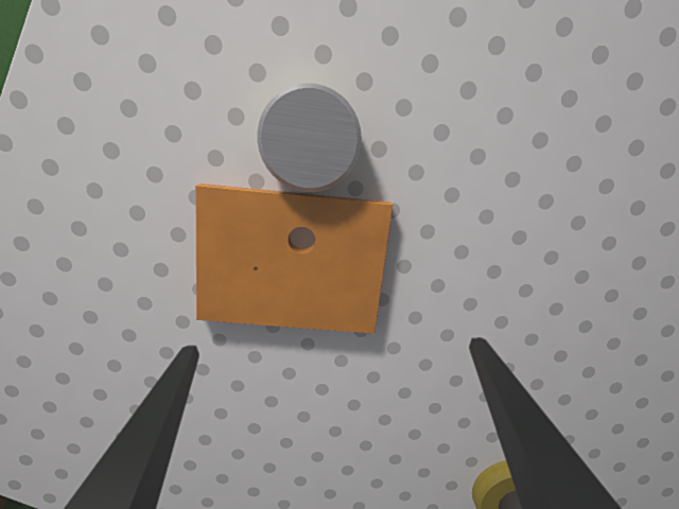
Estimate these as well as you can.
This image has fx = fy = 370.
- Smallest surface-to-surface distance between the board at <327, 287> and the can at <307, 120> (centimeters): 0.5 cm
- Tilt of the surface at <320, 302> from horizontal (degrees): 0°
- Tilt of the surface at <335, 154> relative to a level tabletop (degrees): 0°
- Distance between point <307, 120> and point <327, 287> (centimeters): 15.2 cm
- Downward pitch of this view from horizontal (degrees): 74°
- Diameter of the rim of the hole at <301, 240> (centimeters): 2.6 cm
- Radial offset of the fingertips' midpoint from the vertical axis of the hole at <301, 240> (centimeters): 3.4 cm
